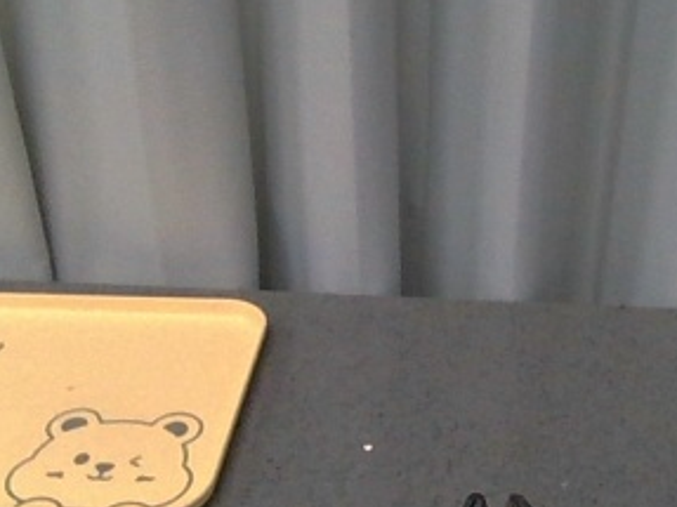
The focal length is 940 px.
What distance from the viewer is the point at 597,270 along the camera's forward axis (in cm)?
73.2

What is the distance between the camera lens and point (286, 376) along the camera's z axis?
63.0 centimetres

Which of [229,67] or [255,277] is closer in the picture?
[229,67]

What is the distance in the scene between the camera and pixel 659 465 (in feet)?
1.74

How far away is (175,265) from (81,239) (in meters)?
0.08

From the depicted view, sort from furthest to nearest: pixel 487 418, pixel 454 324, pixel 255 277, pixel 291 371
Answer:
1. pixel 255 277
2. pixel 454 324
3. pixel 291 371
4. pixel 487 418

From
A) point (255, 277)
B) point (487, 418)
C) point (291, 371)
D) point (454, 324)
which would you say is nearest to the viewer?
point (487, 418)

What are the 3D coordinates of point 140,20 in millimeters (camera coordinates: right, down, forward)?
(-128, -152, 630)

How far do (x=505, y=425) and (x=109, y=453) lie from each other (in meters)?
0.24

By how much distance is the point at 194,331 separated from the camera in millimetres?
679

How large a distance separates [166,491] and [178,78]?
0.28 meters

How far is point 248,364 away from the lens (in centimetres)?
62.3

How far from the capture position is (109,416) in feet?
1.94

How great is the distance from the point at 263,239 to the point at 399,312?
127 millimetres

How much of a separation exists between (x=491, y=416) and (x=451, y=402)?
29 millimetres

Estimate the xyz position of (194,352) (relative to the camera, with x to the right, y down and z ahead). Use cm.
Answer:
(-9.9, 6.9, 65.3)

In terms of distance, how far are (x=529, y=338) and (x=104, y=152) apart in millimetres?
334

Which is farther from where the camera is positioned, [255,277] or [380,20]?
[255,277]

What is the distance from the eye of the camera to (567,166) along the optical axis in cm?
68.5

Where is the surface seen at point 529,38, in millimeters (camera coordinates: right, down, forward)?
(127, -141, 623)

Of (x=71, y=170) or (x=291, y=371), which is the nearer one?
(x=291, y=371)

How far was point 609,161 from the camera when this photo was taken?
692mm

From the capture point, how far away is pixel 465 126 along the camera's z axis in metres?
0.68
